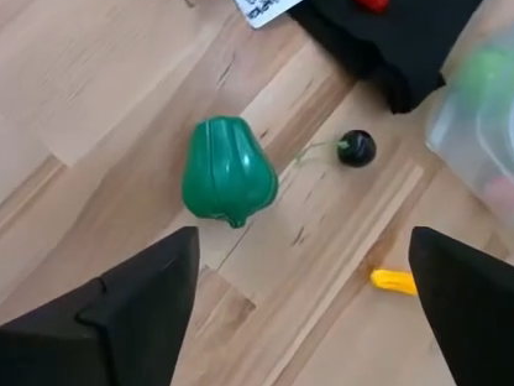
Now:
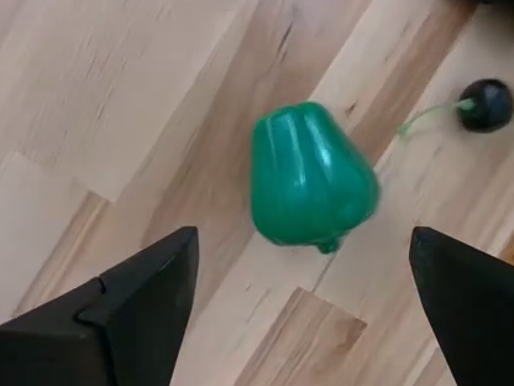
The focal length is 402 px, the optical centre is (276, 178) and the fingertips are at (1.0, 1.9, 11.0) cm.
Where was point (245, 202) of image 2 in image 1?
[175, 184]
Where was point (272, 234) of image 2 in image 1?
[195, 205]
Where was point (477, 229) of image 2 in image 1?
[346, 240]
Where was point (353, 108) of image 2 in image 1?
[265, 134]
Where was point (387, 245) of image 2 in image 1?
[279, 241]
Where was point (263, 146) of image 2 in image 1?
[201, 139]
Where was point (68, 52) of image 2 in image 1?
[61, 44]
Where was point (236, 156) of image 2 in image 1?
[175, 150]
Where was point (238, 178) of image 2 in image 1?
[173, 168]
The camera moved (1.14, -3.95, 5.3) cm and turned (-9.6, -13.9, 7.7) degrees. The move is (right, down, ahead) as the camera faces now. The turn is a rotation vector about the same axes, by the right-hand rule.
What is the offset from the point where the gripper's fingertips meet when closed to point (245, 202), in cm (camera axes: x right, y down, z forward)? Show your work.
In image 1: (175, 184)
Lens distortion: small
With the camera's turn undone = (175, 184) rotated by (9.6, 13.9, -7.7) degrees = (271, 124)
Disparity in y = 124 - 202 = -78 px
Pixels from centre = 124 - 178 = -54 px
Depth = (focal length * move down - pixels from centre * move ahead) / disparity = (402 * (-3.95) - (-54) * 5.3) / (-78) = (-1587.9 - (-286.2)) / (-78) = -1301.7 / (-78) = 16.7 cm
Right of the camera = (x - centre x) * depth / focal length = (245 - 276) * 16.7 / 402 = -1.3 cm
Down from the camera = (y - centre y) * depth / focal length = (202 - 178) * 16.7 / 402 = 1.0 cm
Offset = (right, down, depth) - fingertips = (-1.3, 1.0, 16.7) - (1.0, 1.9, 11.0) = (-2.3, -0.9, 5.7) cm
If I closed now, would that point be between the fingertips? no
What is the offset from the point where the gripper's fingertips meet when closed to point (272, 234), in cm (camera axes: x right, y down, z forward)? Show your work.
In image 1: (195, 205)
Lens distortion: small
With the camera's turn undone = (195, 205) rotated by (9.6, 13.9, -7.7) degrees = (293, 141)
Disparity in y = 141 - 234 = -93 px
Pixels from centre = 141 - 178 = -37 px
Depth = (focal length * move down - pixels from centre * move ahead) / disparity = (402 * (-3.95) - (-37) * 5.3) / (-93) = (-1587.9 - (-196.1)) / (-93) = -1391.8 / (-93) = 15.0 cm
Right of the camera = (x - centre x) * depth / focal length = (272 - 276) * 15.0 / 402 = -0.1 cm
Down from the camera = (y - centre y) * depth / focal length = (234 - 178) * 15.0 / 402 = 2.1 cm
Offset = (right, down, depth) - fingertips = (-0.1, 2.1, 15.0) - (1.0, 1.9, 11.0) = (-1.1, 0.2, 4.0) cm
If I closed now, would that point be between the fingertips? no
